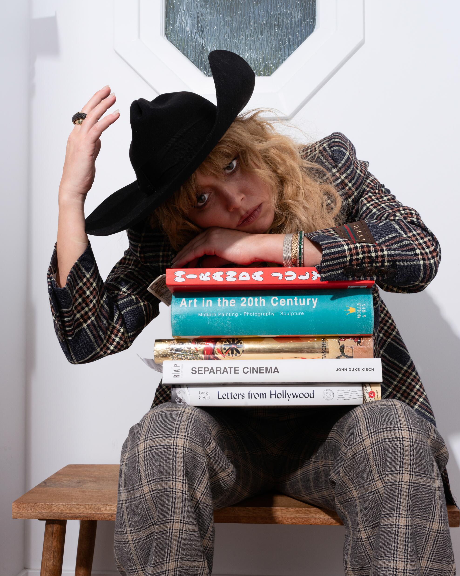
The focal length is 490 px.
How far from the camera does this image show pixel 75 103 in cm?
138

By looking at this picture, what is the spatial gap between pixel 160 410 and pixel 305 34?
1185mm

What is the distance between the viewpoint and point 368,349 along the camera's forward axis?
0.73 m

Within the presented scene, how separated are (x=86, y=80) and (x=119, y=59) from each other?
4.4 inches

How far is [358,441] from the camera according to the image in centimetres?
66

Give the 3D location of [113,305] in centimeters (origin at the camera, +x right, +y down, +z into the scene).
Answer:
(-22, 3, 91)

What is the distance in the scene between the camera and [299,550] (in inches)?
52.9

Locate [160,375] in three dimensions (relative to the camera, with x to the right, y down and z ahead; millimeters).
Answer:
(-196, 248, 1388)

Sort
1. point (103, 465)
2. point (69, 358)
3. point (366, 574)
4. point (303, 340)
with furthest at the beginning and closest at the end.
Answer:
1. point (103, 465)
2. point (69, 358)
3. point (303, 340)
4. point (366, 574)

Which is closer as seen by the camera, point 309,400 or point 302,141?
point 309,400

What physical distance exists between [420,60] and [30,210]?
1.15 meters

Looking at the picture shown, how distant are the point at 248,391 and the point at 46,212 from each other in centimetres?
93

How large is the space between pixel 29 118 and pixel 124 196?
0.65 metres

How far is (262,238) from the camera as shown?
82 centimetres

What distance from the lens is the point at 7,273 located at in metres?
1.29

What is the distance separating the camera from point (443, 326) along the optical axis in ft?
4.39

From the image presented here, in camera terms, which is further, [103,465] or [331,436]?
[103,465]

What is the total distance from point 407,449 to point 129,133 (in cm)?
111

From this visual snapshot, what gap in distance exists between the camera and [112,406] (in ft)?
4.53

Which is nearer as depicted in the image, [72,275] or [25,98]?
[72,275]

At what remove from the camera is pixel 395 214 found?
33.7 inches

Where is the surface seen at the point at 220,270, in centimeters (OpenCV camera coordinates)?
(-1, -3, 73)

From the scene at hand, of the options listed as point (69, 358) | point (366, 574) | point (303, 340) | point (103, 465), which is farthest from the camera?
point (103, 465)
